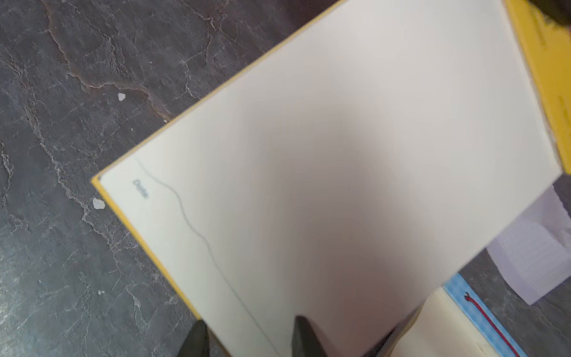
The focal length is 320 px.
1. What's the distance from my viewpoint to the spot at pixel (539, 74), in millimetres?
Roughly 116 millimetres.
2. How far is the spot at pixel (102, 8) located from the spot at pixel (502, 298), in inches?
Roughly 16.0 inches.
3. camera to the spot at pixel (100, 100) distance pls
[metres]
Roughly 0.226 metres.
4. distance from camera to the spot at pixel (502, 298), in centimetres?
Roughly 30.2 centimetres.
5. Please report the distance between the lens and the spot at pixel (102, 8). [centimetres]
Roughly 24.9 centimetres.
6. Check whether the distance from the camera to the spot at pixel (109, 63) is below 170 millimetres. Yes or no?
No.
